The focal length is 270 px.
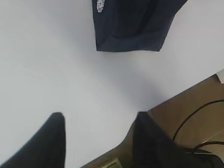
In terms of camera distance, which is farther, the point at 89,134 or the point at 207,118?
the point at 207,118

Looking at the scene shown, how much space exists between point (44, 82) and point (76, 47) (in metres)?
0.091

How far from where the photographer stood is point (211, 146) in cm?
130.6

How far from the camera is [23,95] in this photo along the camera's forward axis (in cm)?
48.4

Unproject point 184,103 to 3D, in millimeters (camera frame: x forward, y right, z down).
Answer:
(1346, 343, 90)

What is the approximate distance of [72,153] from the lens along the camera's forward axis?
471 mm

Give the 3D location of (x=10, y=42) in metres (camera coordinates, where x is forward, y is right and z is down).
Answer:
(0.505, -0.192, -0.078)

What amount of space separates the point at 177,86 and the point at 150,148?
443 mm

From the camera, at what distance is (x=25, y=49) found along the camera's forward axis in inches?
19.91

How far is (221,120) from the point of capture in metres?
1.347

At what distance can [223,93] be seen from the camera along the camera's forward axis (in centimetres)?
139.2

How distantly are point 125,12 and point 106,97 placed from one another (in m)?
0.176

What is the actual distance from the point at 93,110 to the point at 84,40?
0.137 m

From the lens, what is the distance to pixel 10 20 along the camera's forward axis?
516 millimetres

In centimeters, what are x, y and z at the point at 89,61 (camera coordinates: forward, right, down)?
(51.6, -4.3, -4.3)

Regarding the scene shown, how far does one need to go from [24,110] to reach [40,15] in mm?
190

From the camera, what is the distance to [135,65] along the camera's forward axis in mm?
526

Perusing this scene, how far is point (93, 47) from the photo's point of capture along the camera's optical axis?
524mm

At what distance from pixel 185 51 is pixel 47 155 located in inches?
19.62

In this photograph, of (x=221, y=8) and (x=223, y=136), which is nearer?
(x=221, y=8)
